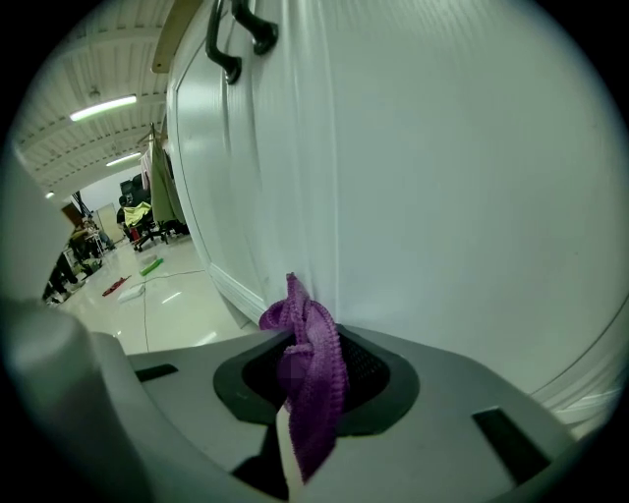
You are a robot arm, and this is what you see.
Q: Between the spot at 234,123 and the spot at 206,194, how far is it (cm)?
A: roughly 10.8 cm
Q: What's the range from the camera to the spot at 355,263 (cm)?
A: roughly 7.1 cm
Q: How far does the spot at 233,177 lie from the point of view of this shot (cm)?
A: roughly 9.6 cm
Q: What's nearer the camera in this picture, the spot at 206,194 or the spot at 234,123?
A: the spot at 234,123
Q: What's farther from the viewpoint: the spot at 445,243 or the spot at 260,143?
A: the spot at 260,143
Q: Say whether the spot at 445,258 is located less than 2 cm from the camera that shot this. (yes/no)
A: no
